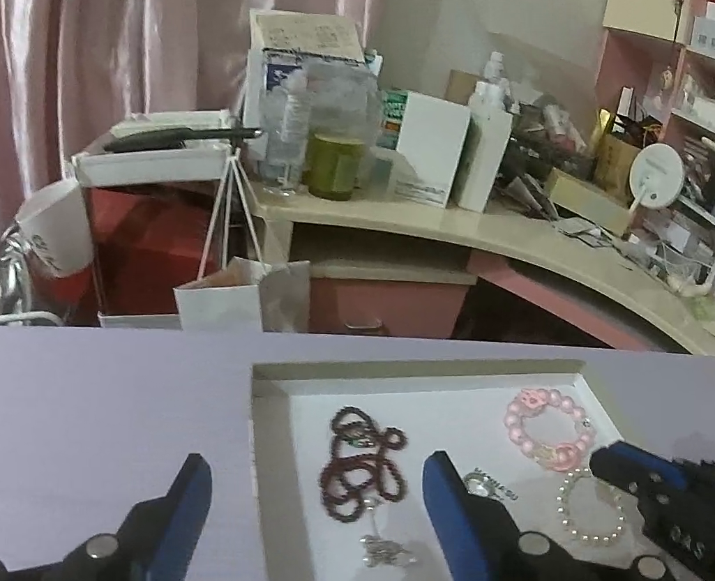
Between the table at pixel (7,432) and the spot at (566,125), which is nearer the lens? table at pixel (7,432)
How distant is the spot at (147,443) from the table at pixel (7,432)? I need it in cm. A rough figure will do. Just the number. 11
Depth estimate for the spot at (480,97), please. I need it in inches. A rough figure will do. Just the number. 35
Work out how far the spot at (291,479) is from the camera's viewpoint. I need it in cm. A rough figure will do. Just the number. 23
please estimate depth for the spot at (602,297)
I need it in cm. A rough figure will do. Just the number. 72
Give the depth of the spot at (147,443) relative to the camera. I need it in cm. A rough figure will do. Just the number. 23
